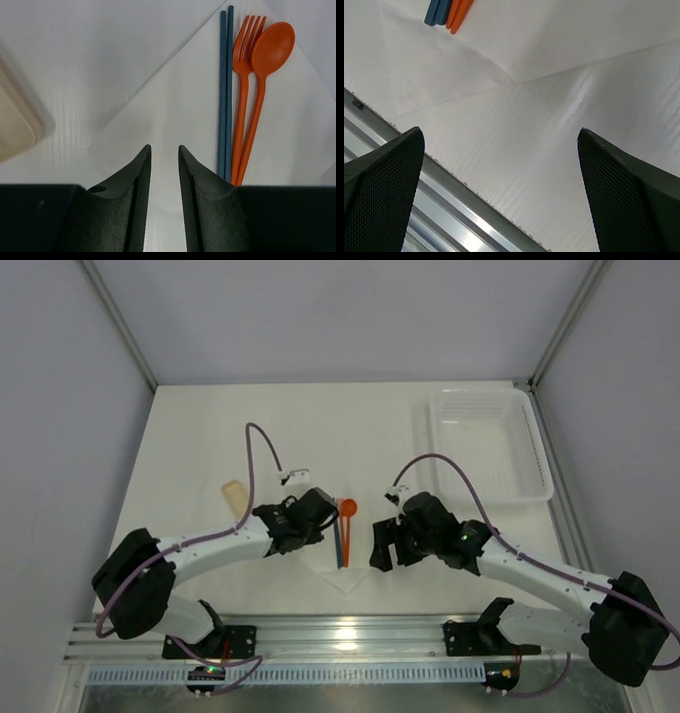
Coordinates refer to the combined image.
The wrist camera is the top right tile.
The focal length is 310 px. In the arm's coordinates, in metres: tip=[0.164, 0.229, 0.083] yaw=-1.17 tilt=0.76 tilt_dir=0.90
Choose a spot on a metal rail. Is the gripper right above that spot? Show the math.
Metal rail: at (448, 201)
Spot straight below the gripper: (543, 106)
Offset right in the image ≈ -0.082 m
Offset up in the image ≈ -0.093 m
Image right, in the arm's axes = (cos(yaw), sin(yaw)) = (cos(-1.17), sin(-1.17)) = (0.390, -0.921)
Image up, in the arm's axes = (-sin(yaw), cos(yaw)) = (0.921, 0.390)
Move = offset right · image right + offset up · image up = -0.082 · (0.390, -0.921) + (-0.093) · (0.921, 0.390) = (-0.118, 0.039) m
Goal = tip + move = (0.164, 0.229) + (-0.118, 0.039) = (0.046, 0.268) m
Distance to move = √((-0.118)² + 0.039²) = 0.124 m
Lined up (within 0.02 m)? 0.124 ≥ 0.02, so no
